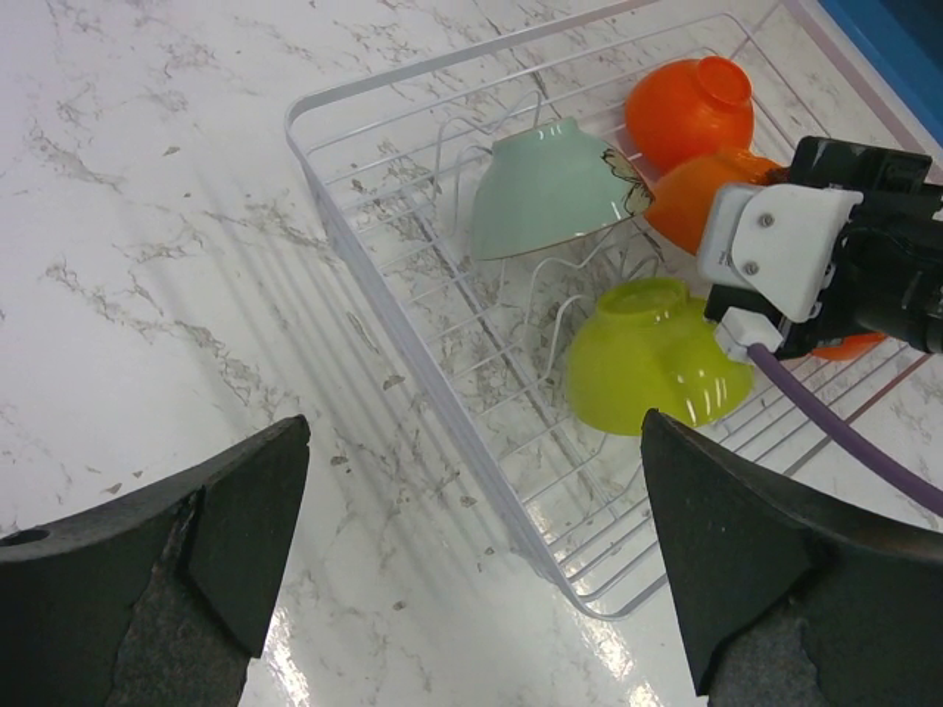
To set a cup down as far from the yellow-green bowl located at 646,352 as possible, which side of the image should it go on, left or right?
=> Left
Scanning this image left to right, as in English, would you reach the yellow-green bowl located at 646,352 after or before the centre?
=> After
